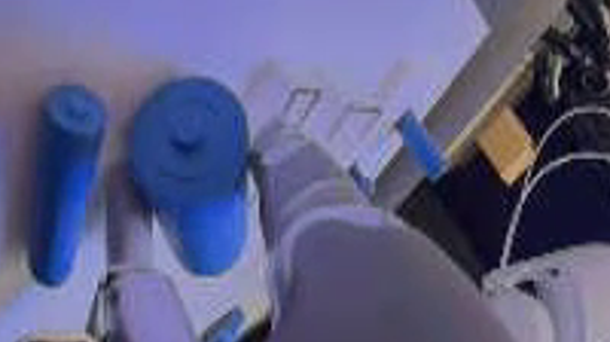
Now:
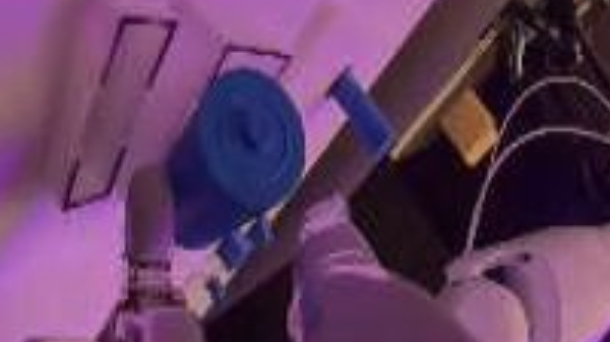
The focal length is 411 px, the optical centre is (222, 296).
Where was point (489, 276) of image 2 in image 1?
[521, 288]
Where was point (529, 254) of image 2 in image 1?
[557, 270]
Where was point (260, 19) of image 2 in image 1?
[356, 79]
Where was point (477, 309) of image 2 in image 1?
[508, 313]
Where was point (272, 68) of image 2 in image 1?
[368, 119]
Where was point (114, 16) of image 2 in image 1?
[288, 89]
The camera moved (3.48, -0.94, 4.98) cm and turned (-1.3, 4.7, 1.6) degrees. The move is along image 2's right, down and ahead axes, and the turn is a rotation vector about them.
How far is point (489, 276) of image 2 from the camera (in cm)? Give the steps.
In image 1: (521, 288)
Lens distortion: too large to triangulate
Estimated depth: about 33.3 cm
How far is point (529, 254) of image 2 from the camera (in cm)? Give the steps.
In image 1: (557, 270)
Lens distortion: too large to triangulate
Estimated depth: about 31.8 cm
